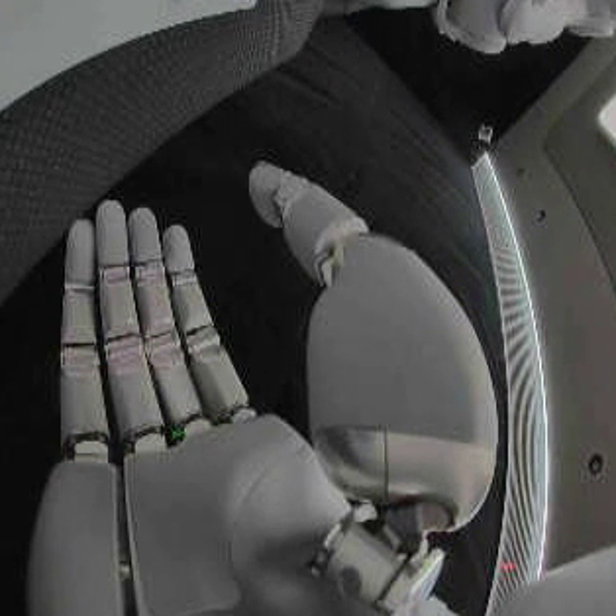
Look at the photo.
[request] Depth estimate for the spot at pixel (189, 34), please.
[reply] 7.3 in
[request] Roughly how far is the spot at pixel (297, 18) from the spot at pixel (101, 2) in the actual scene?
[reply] 20.0 in
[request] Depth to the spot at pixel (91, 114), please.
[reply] 5.4 in
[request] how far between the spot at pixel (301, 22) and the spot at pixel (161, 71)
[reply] 18.3 in
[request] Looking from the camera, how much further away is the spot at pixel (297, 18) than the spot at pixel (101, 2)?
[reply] 13.8 in
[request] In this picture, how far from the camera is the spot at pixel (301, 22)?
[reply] 18.4 in
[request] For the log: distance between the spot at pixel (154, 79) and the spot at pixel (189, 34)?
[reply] 2.1 in
